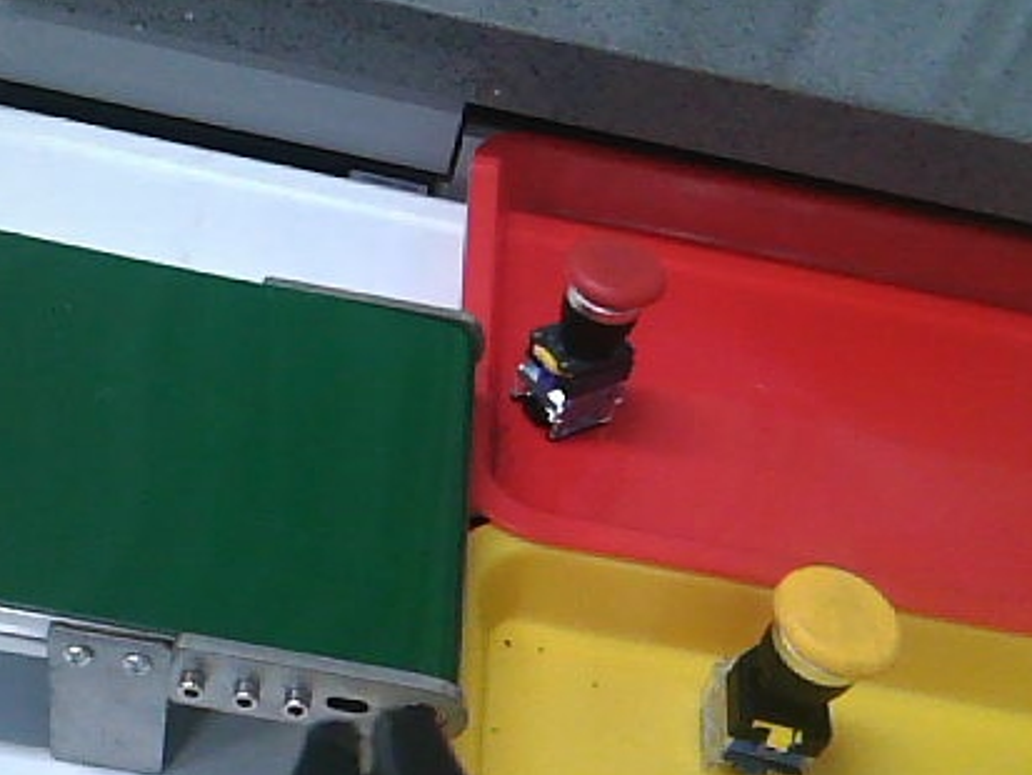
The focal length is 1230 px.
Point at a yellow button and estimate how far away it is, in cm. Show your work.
Pixel: (838, 633)
Edges: (775, 625), (895, 625)
Size in the image = 895 − 775 = 120 px
Physical size ≈ 3.5 cm
Distance = focal length × physical size / size in the image = 1230 × 3.5 / 120 = 35.9 cm
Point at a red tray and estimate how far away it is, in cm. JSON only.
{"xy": [920, 401], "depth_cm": 55.1}
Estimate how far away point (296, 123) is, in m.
0.591
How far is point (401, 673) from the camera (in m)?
0.331
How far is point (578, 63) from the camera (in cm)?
53.5
